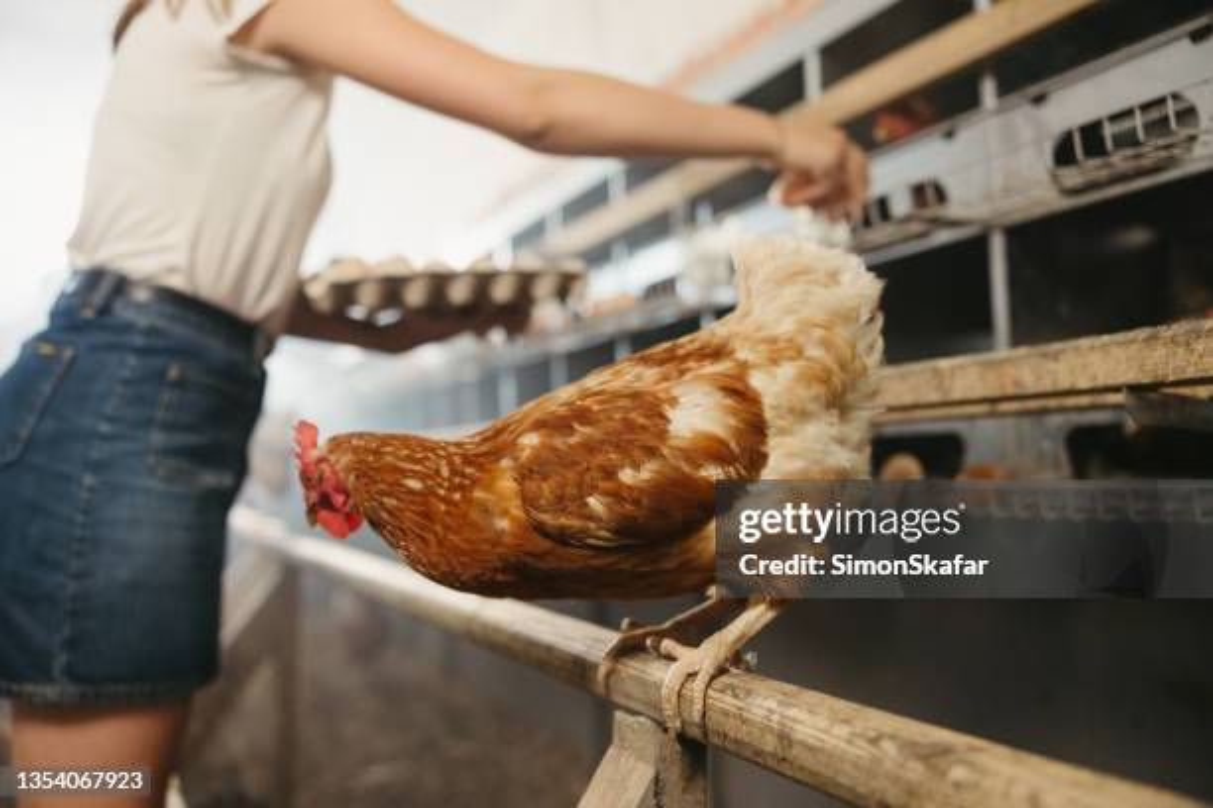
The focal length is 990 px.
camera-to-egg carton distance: 904 millimeters
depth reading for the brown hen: 684 millimeters
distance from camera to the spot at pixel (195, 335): 784 millimeters
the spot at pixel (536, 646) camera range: 803 millimeters
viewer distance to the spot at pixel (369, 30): 720 millimeters
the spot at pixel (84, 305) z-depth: 756 millimeters
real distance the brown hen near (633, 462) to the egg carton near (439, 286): 316 millimeters
